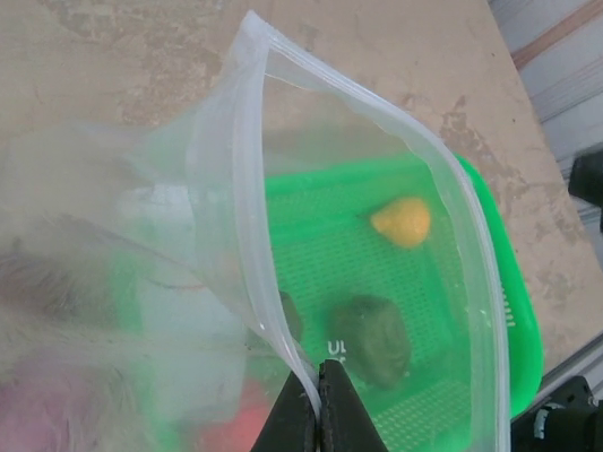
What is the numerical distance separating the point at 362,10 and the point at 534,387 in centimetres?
49.9

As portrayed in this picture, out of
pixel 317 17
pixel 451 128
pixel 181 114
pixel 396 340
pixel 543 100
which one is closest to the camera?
pixel 396 340

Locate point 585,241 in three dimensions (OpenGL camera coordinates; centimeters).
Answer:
(44.6, -2.4, -67.8)

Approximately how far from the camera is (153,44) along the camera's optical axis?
1.464 feet

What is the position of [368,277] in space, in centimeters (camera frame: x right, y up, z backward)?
(7.3, -5.7, -48.3)

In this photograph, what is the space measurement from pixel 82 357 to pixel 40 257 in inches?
3.44

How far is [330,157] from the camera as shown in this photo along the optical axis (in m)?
0.50

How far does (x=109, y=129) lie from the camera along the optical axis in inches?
15.98

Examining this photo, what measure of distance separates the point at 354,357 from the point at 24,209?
316 mm

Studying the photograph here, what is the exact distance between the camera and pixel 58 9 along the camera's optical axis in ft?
1.36

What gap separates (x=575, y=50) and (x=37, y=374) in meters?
0.83

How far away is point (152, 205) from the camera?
1.315ft

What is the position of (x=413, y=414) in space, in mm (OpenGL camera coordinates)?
(107, -180, -415)

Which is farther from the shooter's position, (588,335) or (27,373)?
(588,335)

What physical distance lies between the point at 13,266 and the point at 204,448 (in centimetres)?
21.0

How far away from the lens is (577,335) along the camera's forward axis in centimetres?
61.3

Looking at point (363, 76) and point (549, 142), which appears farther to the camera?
point (549, 142)

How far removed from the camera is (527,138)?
67.7cm

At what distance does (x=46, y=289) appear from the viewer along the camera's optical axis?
0.35 meters

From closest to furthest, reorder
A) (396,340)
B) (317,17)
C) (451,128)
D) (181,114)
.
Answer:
1. (396,340)
2. (181,114)
3. (317,17)
4. (451,128)

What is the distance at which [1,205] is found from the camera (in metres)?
0.35

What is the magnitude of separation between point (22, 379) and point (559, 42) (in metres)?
0.84
